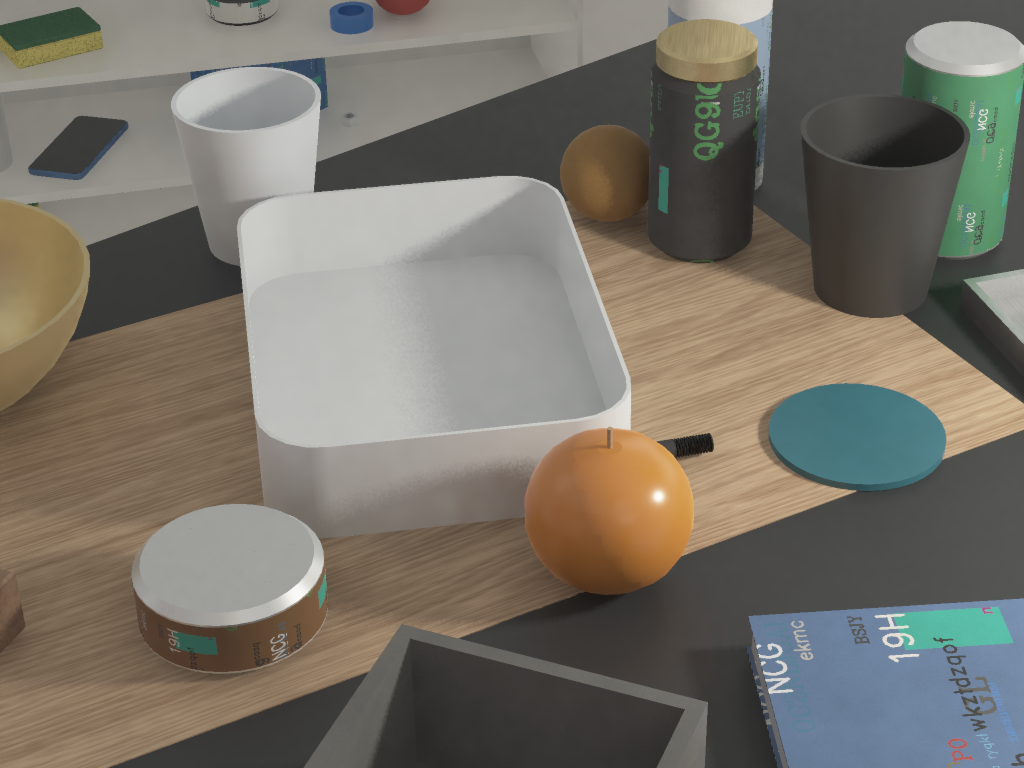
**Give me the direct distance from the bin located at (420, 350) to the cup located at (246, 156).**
Approximately 14.9 centimeters

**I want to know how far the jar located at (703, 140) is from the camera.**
Approximately 114.4 centimeters

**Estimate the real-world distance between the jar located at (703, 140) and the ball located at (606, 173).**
Approximately 7.6 centimeters

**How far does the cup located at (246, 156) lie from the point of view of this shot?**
Approximately 114.9 centimeters

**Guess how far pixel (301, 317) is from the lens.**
Approximately 114.6 centimeters

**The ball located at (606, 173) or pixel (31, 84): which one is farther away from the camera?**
Pixel (31, 84)

